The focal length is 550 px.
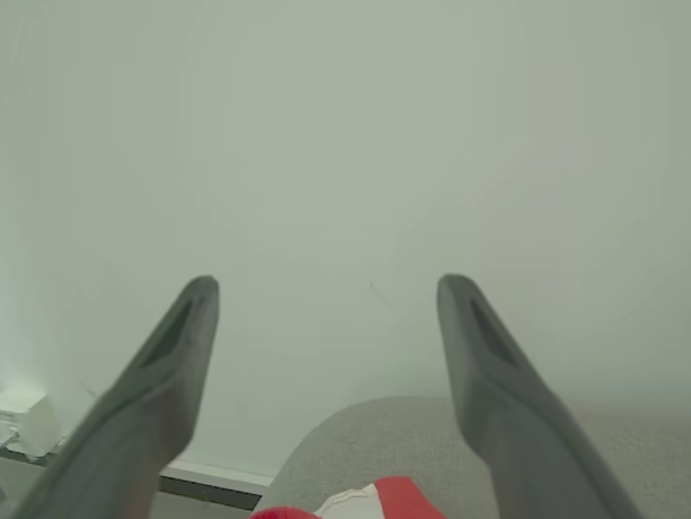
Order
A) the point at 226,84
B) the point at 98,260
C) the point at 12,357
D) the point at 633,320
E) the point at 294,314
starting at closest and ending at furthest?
the point at 633,320 < the point at 226,84 < the point at 294,314 < the point at 98,260 < the point at 12,357

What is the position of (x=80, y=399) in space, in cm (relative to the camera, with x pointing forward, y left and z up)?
(81.6, 40.8, -21.6)

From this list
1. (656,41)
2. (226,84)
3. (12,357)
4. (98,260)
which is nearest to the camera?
(656,41)

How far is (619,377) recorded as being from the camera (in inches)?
20.73

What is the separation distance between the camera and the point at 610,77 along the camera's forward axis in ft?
1.47

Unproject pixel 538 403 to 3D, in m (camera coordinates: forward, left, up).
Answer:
(0.082, -0.029, -0.021)

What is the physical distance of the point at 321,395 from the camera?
653mm

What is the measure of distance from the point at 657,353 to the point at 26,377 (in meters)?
0.87

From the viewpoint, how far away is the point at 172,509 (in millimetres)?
799

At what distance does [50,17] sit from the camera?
0.60 m

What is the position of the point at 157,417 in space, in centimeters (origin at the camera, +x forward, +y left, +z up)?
(7.7, 2.7, -2.3)

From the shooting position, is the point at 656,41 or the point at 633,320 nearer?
the point at 656,41

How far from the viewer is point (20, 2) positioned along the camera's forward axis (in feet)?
1.99

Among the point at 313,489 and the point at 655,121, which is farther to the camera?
the point at 655,121

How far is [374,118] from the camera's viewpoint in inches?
20.53

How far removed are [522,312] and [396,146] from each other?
0.20m

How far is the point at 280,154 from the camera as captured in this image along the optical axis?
0.57 metres

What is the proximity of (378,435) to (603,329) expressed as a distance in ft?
0.79

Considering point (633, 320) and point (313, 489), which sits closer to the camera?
point (313, 489)

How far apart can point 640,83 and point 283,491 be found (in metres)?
0.42

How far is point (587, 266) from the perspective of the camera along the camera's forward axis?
0.50 metres

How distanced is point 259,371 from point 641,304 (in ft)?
1.39

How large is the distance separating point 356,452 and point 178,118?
39.7 cm
